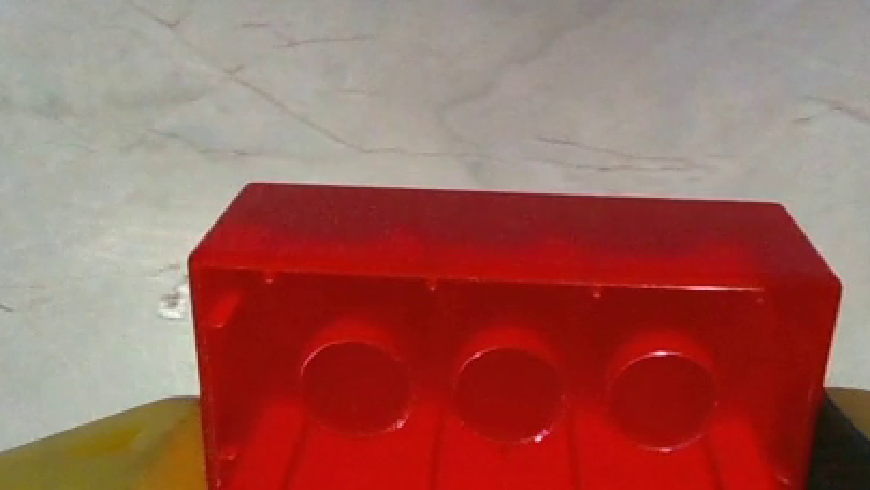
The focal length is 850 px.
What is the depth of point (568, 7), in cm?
16.4
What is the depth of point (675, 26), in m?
0.164
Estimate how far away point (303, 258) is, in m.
0.083
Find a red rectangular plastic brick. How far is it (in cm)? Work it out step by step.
Location: (417, 355)
Opposite edges: (197, 346), (824, 369)
Size in pixels = √((824 - 197)² + (369 - 346)²) = 627 px
Actual size ≈ 6.3 cm
Depth = focal length × actual size / size in pixels = 850 × 6.3 / 627 = 8.5 cm
